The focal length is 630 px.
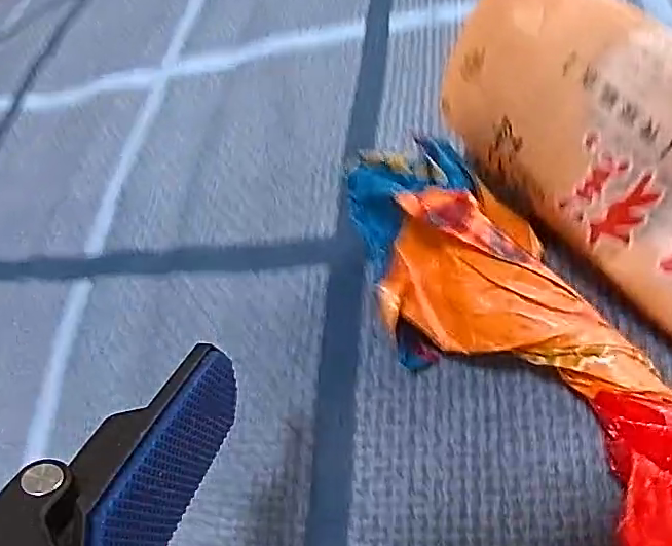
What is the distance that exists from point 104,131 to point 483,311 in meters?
0.204

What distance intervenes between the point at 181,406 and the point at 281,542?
61 mm

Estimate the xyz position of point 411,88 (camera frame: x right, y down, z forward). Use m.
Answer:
(0.025, -0.063, 0.211)

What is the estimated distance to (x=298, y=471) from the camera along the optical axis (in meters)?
0.153

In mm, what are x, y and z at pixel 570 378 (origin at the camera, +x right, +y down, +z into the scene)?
(50, 24, 132)

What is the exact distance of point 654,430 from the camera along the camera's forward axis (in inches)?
4.38

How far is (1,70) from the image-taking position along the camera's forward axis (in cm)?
36.7

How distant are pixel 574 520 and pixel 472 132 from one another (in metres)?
0.095

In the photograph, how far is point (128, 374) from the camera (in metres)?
0.189

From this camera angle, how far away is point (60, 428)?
0.619 feet

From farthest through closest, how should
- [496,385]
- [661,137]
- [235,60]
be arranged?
1. [235,60]
2. [496,385]
3. [661,137]

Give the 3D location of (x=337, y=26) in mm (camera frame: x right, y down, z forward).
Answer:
(-2, -100, 248)

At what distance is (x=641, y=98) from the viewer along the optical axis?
122 mm

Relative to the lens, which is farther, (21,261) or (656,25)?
(21,261)

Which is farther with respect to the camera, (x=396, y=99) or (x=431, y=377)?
(x=396, y=99)

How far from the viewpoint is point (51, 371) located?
0.667 ft

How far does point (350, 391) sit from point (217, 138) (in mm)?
121

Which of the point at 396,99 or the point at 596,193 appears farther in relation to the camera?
the point at 396,99

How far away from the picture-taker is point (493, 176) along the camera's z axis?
15.2 centimetres

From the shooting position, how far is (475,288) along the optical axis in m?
0.140

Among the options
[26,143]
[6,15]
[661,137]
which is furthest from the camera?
[6,15]

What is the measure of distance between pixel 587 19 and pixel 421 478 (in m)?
0.111
